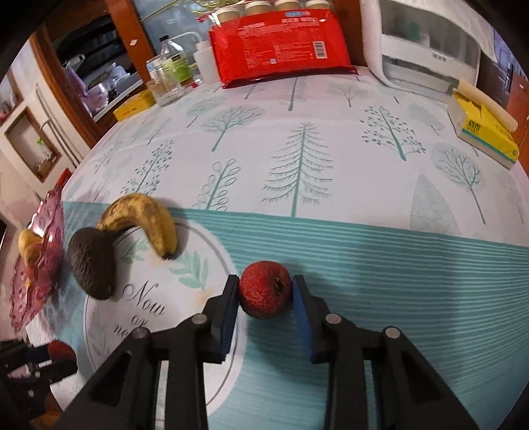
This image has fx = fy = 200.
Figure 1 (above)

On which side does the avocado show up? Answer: Left
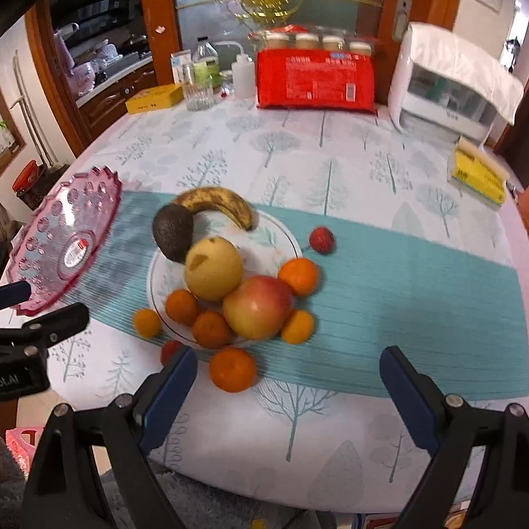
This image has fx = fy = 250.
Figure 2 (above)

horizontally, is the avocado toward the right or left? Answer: Left
